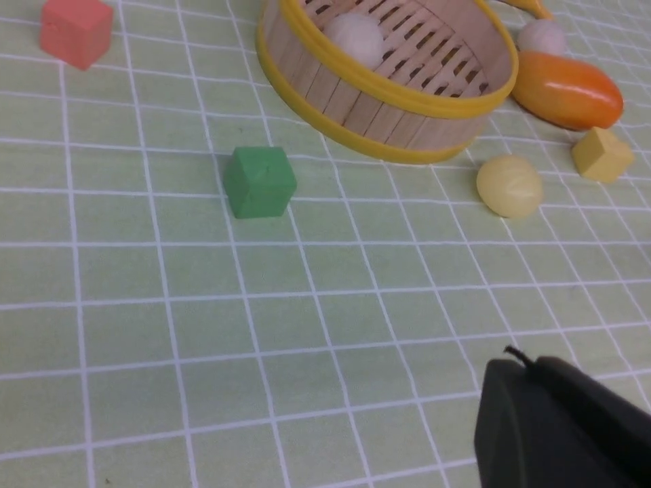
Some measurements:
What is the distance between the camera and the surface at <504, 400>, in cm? The camera is 10.0 cm from the surface at <504, 400>.
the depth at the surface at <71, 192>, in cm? I'd say 36.6 cm.
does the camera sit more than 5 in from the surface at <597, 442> no
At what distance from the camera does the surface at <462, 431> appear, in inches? Roughly 15.0 in from the viewpoint.
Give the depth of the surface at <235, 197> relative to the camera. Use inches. It's 15.9 in away.
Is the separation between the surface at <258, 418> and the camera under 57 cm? yes
